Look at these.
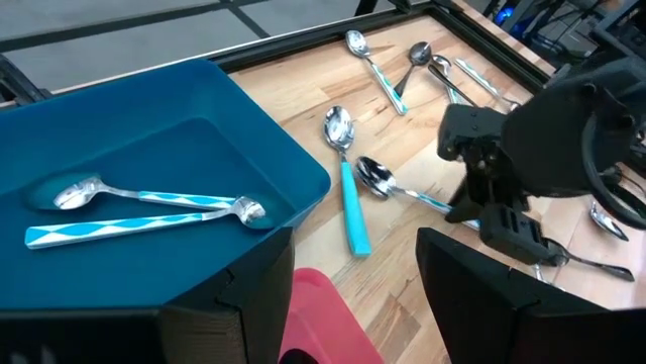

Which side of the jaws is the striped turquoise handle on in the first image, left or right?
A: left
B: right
A: left

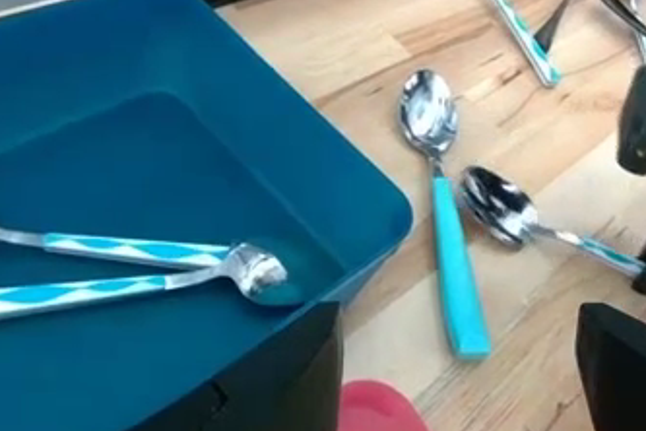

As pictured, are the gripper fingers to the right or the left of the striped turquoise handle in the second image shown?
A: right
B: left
A: right

